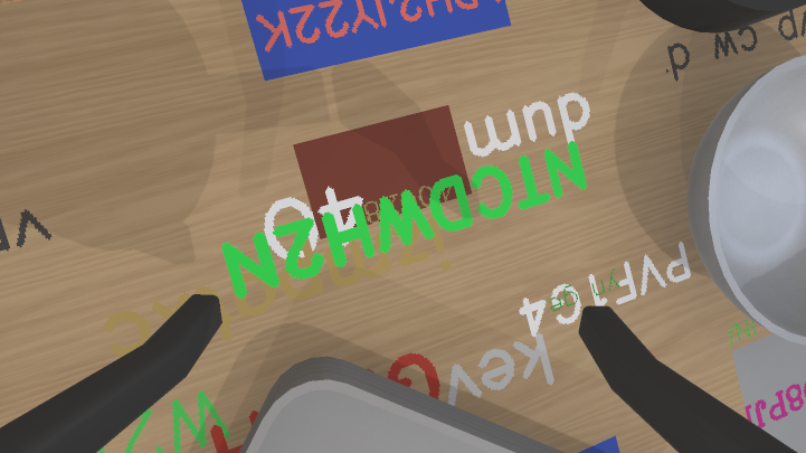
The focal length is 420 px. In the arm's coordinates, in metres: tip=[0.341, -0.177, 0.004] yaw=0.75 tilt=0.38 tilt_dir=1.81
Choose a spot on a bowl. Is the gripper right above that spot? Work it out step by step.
Bowl: pixel (794, 199)
Where the gripper would land: (384, 287)
Gap right in the image ~ 0.184 m
Gap up in the image ~ 0.038 m
Image right, in the arm's axes = (cos(yaw), sin(yaw)) = (cos(0.75), sin(0.75)) = (0.732, 0.682)
Image up, in the arm's axes = (-sin(yaw), cos(yaw)) = (-0.682, 0.732)
Move = gap right * image right + gap up * image up = 0.184 * (0.732, 0.682) + 0.038 * (-0.682, 0.732) = (0.109, 0.153) m
New position = tip + move = (0.341, -0.177) + (0.109, 0.153) = (0.450, -0.024) m
Distance to move = sqrt(0.109**2 + 0.153**2) = 0.188 m
Lined up (within 0.02 m)? 0.188 >= 0.02, so no
